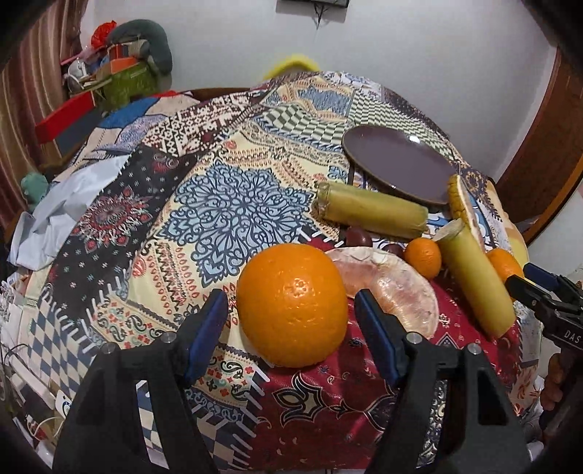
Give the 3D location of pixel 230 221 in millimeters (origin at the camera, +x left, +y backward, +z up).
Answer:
(47, -167, 11)

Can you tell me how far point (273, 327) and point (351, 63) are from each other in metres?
1.545

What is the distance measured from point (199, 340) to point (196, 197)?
0.131 m

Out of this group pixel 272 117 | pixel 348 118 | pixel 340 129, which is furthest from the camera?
pixel 348 118

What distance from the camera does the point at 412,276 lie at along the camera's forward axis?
14.3 centimetres

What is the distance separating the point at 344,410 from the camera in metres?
0.095

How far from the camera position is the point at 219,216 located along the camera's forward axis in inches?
6.59

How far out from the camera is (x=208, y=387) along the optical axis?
0.102m

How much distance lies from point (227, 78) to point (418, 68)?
128.3 centimetres

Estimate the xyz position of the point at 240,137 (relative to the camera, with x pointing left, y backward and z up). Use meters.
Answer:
(0.061, -0.246, 0.117)

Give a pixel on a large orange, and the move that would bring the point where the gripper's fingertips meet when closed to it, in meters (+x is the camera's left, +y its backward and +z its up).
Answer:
(291, 304), offset (0.000, 0.040, 0.006)

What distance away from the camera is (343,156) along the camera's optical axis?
0.888 feet

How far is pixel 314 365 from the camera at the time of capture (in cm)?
11.5

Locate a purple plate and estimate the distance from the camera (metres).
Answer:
[399, 162], 0.295 metres

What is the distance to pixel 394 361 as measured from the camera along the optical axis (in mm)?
61

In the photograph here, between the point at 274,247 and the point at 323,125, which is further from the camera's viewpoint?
the point at 323,125

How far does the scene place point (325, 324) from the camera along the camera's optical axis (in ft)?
0.302

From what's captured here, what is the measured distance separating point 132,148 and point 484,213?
2.721ft

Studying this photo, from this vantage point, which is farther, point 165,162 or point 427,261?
point 165,162
